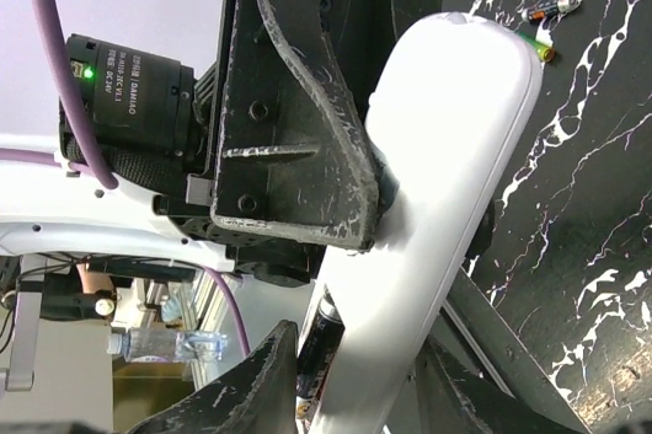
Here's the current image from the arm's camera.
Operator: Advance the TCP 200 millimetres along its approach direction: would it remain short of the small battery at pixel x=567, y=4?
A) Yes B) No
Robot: A
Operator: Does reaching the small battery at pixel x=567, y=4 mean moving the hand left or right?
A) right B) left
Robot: A
